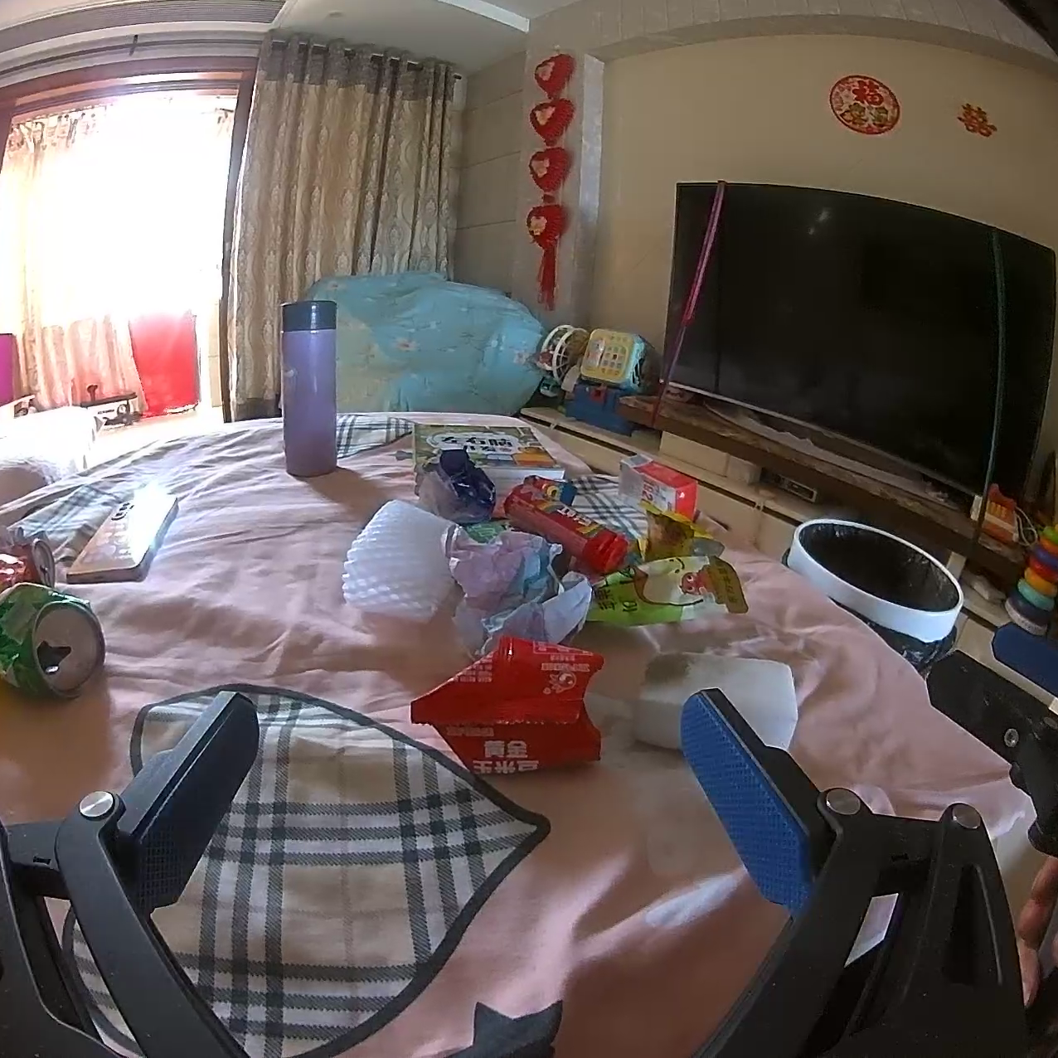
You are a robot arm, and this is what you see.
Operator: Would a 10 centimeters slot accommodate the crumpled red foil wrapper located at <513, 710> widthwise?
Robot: yes
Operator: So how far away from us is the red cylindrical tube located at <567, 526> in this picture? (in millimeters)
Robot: 358 millimeters
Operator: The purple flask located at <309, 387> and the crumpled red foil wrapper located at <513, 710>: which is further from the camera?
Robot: the purple flask
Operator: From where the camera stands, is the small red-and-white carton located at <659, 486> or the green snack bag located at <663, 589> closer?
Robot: the green snack bag
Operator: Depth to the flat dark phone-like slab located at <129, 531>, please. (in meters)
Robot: 0.413 meters
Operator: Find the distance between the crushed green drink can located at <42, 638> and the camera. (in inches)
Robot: 8.4 inches
